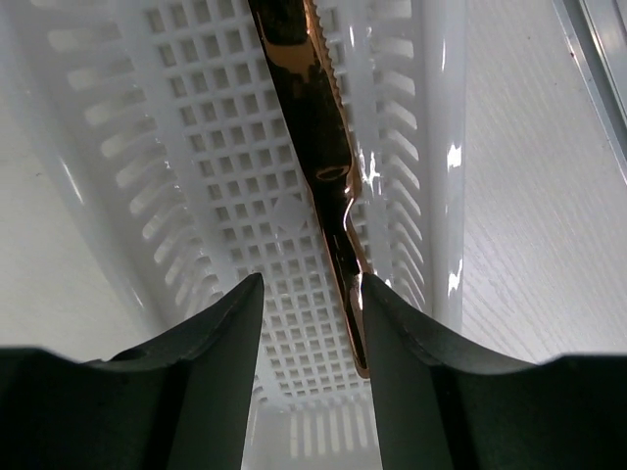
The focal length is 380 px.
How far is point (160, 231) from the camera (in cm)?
15.8
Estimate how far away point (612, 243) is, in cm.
17.2
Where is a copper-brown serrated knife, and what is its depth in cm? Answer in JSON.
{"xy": [288, 23], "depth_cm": 10.7}
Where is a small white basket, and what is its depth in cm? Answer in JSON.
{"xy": [144, 102], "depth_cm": 13.0}
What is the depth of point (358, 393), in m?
0.212
